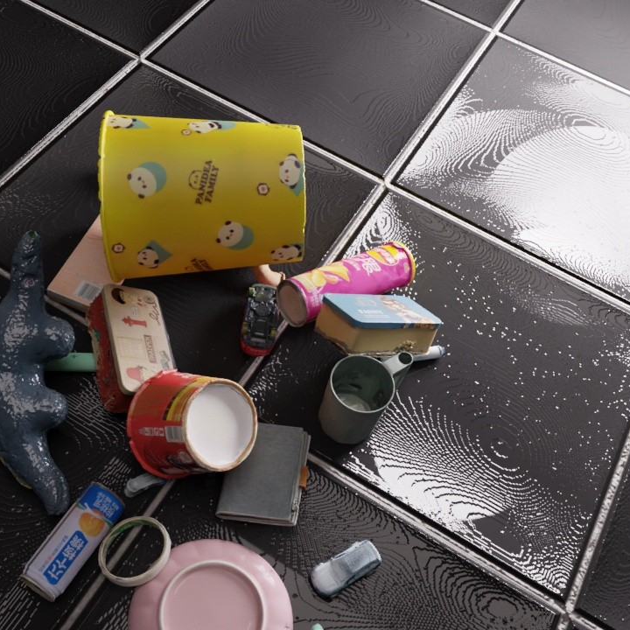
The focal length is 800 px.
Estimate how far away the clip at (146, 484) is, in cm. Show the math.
Endpoints: (124, 496), (164, 479)
Real span: about 5.4 cm
Apparent span = sqrt((164 - 124)^2 + (496 - 479)^2) = 43 px
Distance = focal length * real span / apparent span = 800 * 5.4 / 43 = 100.5 cm
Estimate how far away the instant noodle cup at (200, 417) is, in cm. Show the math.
Endpoints: (125, 424), (257, 424)
Real span: about 16.1 cm
Apparent span = 257 - 125 = 132 px
Distance = focal length * real span / apparent span = 800 * 16.1 / 132 = 97.6 cm
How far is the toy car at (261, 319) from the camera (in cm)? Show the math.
Endpoints: (269, 285), (256, 356)
Real span: about 10.3 cm
Apparent span = sqrt((269 - 256)^2 + (356 - 285)^2) = 72 px
Distance = focal length * real span / apparent span = 800 * 10.3 / 72 = 114.4 cm
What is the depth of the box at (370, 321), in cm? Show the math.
Endpoints: (315, 321), (440, 326)
Real span: about 17.2 cm
Apparent span = sqrt((440 - 315)^2 + (326 - 321)^2) = 125 px
Distance = focal length * real span / apparent span = 800 * 17.2 / 125 = 110.1 cm
